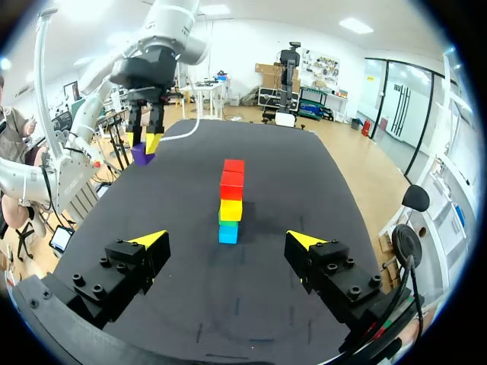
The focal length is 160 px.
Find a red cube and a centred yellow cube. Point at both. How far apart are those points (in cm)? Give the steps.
Red cube: at (232, 180), depth ≈ 22.1 cm
Centred yellow cube: at (230, 208), depth ≈ 22.6 cm
Difference in the image plane ≈ 4.0 cm
Depth difference = 22.6 − 22.1 = 0.5 cm
Distance = √(difference in the image plane² + depth difference²) = √(4.0² + 0.5²) = 4.0 cm
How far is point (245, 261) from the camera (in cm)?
23.8
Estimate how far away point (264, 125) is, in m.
0.709
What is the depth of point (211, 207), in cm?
33.1
